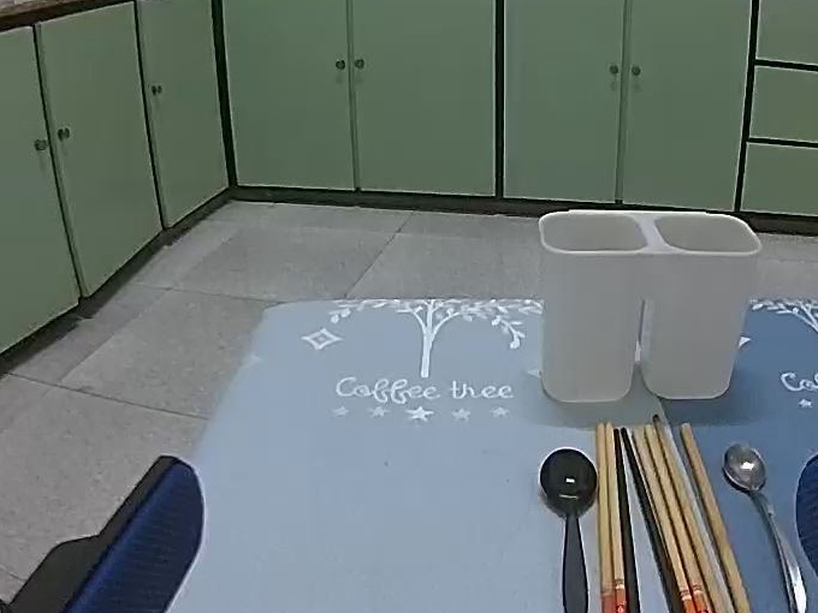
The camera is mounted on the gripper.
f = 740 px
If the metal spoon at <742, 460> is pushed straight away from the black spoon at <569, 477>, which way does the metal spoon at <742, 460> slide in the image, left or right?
right

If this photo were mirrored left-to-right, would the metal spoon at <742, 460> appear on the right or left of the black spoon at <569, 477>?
left

